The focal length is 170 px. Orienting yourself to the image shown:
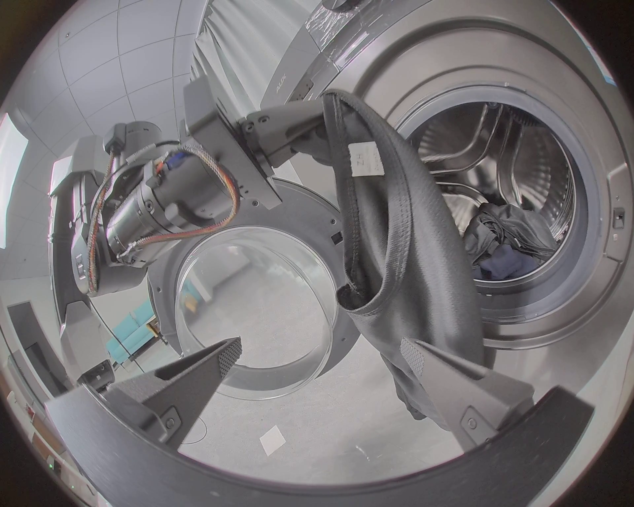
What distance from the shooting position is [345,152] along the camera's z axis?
0.094m

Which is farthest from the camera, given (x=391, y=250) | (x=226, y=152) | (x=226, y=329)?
(x=226, y=329)

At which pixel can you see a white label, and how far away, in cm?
(360, 158), 9.4 cm

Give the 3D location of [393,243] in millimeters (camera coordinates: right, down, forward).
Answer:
(44, -5, 96)

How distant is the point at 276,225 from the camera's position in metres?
0.266

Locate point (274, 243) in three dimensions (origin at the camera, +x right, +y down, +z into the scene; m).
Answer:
(-0.070, -0.016, 0.271)

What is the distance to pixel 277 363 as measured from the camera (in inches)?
13.00

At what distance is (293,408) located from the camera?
1.632 ft

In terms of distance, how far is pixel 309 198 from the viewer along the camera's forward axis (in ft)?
0.879

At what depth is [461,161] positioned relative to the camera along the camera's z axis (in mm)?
312

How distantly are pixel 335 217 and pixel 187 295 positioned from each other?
0.297 m

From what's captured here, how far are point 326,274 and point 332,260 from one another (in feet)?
0.086

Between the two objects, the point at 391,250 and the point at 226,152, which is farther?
the point at 391,250

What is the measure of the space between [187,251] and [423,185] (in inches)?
12.77

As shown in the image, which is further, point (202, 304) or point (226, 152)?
point (202, 304)

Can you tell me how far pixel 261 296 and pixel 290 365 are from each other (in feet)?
0.581

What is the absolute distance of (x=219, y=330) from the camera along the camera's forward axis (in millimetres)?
285

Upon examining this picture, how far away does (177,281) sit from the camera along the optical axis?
0.250 metres
